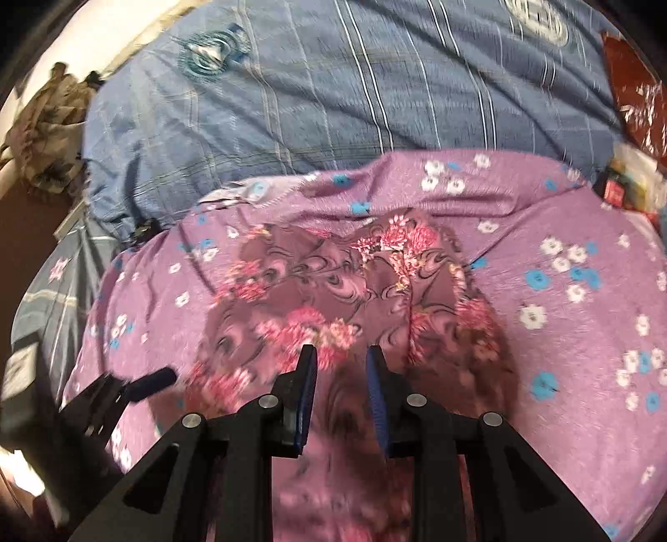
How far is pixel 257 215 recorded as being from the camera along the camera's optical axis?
32.1 centimetres

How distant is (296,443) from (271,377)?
91mm

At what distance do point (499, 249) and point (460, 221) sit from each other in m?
0.054

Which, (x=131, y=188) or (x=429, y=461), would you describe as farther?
(x=131, y=188)

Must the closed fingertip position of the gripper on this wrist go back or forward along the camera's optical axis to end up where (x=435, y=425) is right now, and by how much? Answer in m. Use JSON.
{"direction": "back", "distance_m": 0.065}

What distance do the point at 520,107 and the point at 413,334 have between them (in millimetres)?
352

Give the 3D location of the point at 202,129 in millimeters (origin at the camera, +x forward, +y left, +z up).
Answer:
(320, 224, 257)

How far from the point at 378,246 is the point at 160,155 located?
45.3cm

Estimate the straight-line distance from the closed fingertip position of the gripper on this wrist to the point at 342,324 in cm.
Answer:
5.0

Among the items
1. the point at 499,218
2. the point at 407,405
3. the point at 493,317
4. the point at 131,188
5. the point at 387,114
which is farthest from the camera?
the point at 131,188

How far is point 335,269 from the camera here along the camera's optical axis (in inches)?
7.88

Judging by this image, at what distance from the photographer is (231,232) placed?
32.6cm

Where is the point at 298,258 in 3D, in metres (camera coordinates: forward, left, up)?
(0.202, 0.032, 0.022)

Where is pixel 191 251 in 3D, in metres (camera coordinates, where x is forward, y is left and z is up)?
(0.332, 0.217, 0.050)

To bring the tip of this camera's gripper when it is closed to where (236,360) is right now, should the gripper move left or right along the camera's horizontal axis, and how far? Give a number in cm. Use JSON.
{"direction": "left", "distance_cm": 7.1}

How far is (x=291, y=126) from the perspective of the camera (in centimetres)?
31.4

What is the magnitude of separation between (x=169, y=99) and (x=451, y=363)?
55.0 centimetres

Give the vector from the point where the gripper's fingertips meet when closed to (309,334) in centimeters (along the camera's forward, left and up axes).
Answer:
(4.0, 2.1, 0.3)

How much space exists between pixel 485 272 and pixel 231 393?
225 millimetres

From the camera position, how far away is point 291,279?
0.197 metres

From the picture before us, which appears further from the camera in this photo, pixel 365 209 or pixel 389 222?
pixel 365 209

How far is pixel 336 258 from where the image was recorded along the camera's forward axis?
0.196m

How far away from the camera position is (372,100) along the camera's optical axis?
0.275 metres

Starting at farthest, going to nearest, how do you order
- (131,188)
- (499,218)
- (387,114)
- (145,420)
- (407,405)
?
(131,188), (387,114), (499,218), (145,420), (407,405)

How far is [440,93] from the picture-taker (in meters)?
0.249

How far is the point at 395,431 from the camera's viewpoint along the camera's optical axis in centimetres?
6.8

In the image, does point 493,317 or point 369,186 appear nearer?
point 493,317
